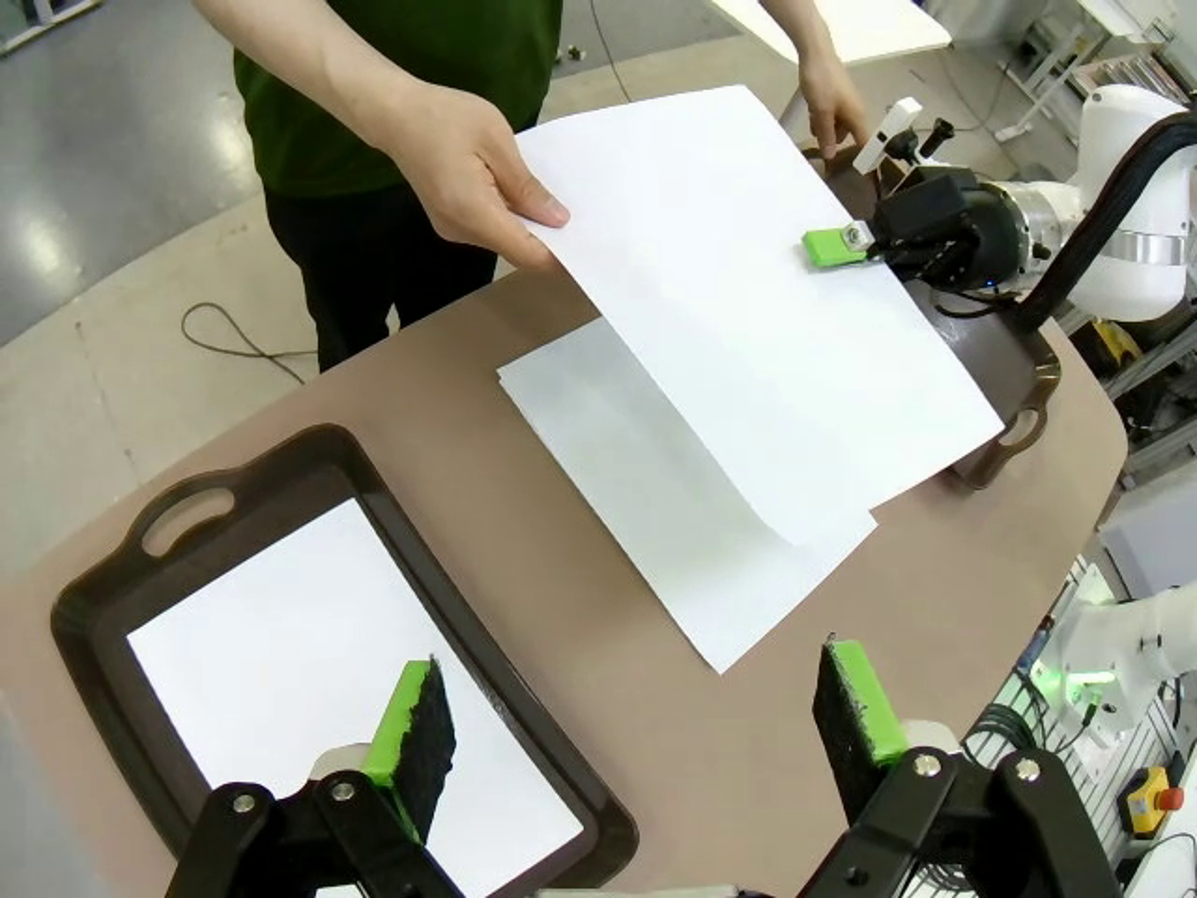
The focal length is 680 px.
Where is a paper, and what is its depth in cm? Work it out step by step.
Position in the image: (724, 575)
Endpoints: (554, 343), (799, 600)
Apparent span = sqrt((799 - 554)^2 + (600 - 343)^2) = 355 px
Actual span ≈ 30.2 cm
Depth = focal length * actual span / apparent span = 680 * 30.2 / 355 = 57.8 cm
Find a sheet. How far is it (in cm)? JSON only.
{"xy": [829, 401], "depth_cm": 35.9}
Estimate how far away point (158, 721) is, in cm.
39.1
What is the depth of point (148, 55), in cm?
170.3
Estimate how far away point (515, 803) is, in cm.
43.3
